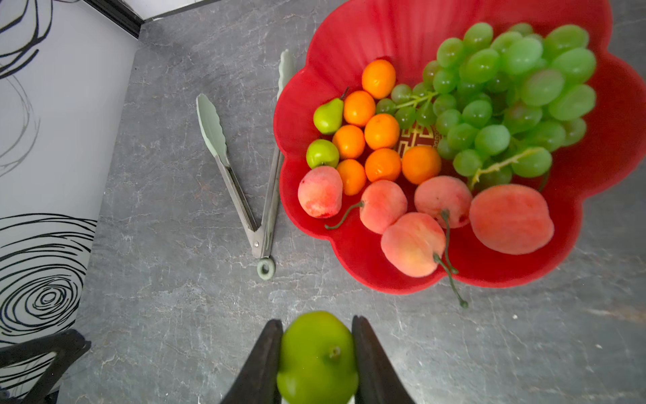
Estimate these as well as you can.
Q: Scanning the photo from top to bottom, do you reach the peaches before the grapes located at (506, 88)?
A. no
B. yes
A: A
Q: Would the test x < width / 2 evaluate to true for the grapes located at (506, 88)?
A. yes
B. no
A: B
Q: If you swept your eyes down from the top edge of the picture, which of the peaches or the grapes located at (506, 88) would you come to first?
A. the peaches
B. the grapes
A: B
